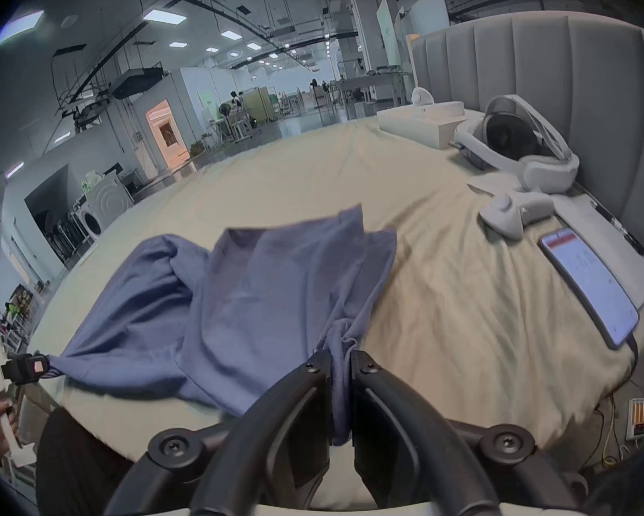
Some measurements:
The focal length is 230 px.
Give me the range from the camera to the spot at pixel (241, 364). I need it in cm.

Maybe 14.9 centimetres.

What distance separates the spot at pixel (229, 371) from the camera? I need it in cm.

It's 14.8 centimetres away.

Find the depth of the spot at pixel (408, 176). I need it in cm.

About 36.5 centimetres.

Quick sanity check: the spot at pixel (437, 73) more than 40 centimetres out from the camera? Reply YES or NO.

YES

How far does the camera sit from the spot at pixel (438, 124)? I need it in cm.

I'd estimate 40.5 centimetres.

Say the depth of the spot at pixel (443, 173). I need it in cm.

Roughly 34.9 centimetres from the viewpoint.

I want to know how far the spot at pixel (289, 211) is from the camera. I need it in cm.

It's about 36.9 centimetres away.

